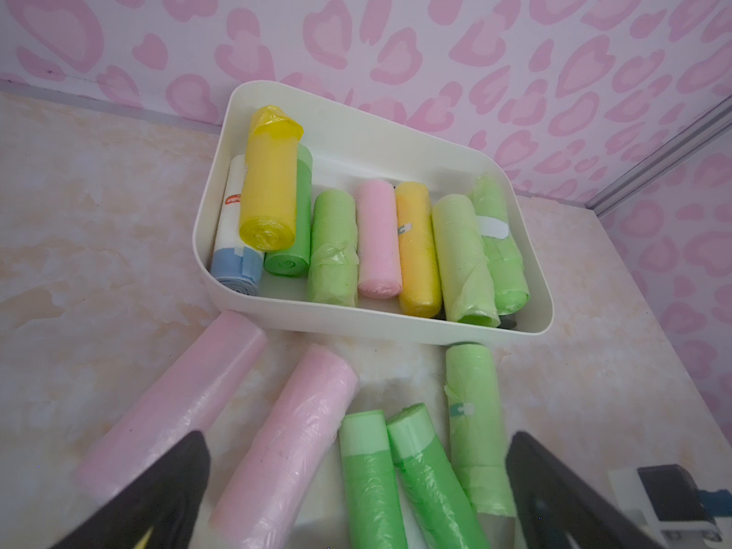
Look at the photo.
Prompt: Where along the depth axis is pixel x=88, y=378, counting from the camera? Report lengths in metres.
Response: 0.223 metres

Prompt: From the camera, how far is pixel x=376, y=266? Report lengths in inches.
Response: 12.4 inches

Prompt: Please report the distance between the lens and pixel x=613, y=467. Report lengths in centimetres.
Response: 36.6 centimetres

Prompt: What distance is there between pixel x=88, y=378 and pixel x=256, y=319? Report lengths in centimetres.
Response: 12.6 centimetres

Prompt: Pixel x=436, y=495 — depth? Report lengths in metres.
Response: 0.242 metres

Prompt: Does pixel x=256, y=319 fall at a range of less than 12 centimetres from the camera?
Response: no

